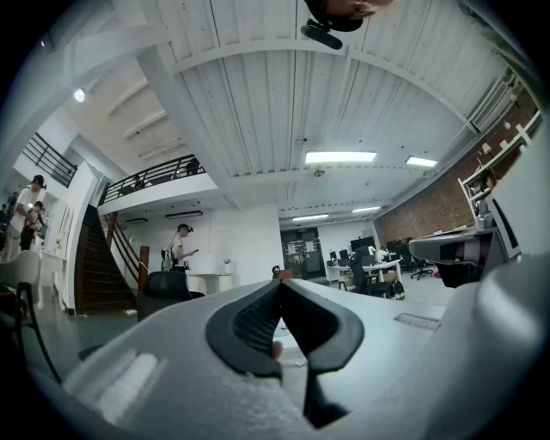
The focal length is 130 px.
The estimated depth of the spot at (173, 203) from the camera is 3.01 m.
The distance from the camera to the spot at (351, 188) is 3.37 m.
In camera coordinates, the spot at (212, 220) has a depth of 3.51 m.
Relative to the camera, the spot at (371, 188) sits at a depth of 3.42 m.
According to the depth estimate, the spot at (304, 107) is 1.35 m from the camera.
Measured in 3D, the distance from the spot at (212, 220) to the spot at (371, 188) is 4.85 m.
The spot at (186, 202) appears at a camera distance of 3.07 m.
